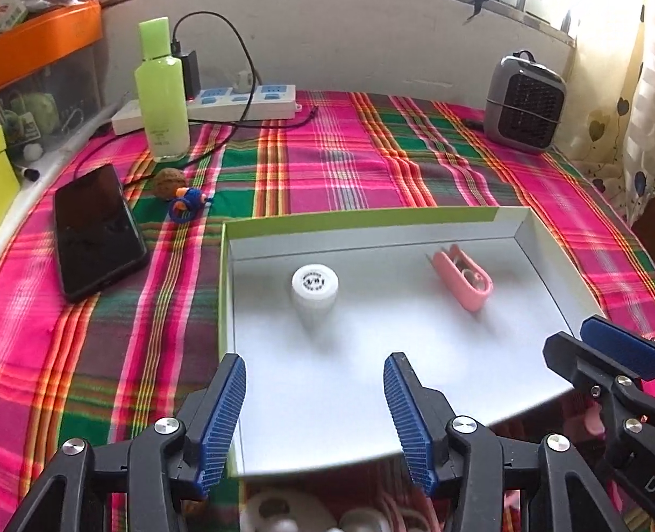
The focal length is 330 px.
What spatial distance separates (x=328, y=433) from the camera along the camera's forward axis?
5.88 inches

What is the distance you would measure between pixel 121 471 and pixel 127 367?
0.405 feet

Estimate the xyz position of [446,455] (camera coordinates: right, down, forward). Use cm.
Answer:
(3.0, 4.6, 6.8)

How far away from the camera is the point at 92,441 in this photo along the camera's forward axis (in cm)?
12.8

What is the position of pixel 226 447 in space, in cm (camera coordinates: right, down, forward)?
(-2.9, 5.3, 8.4)

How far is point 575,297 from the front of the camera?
19.3 cm

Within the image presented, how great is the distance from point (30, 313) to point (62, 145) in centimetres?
33.6

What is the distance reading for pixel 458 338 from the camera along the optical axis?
192mm

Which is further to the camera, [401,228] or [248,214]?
[248,214]

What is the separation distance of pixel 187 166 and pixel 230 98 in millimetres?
140

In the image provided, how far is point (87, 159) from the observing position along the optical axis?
322 mm

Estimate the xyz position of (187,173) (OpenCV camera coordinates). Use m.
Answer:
(-0.135, -0.091, 0.294)

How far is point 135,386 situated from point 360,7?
603 mm

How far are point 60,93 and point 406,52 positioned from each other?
58.2 cm

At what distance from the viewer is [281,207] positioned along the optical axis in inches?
10.36

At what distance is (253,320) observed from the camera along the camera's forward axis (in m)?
0.189

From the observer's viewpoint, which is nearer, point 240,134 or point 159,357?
point 159,357

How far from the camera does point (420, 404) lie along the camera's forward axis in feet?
0.279

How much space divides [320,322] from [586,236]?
1.026 ft

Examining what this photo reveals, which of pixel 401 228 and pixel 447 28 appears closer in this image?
pixel 401 228

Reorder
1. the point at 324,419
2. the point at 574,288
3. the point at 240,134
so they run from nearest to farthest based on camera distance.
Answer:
the point at 324,419
the point at 574,288
the point at 240,134

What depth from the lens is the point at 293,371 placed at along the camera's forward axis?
0.559 feet

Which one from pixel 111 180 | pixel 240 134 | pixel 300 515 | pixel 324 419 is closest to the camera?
pixel 300 515
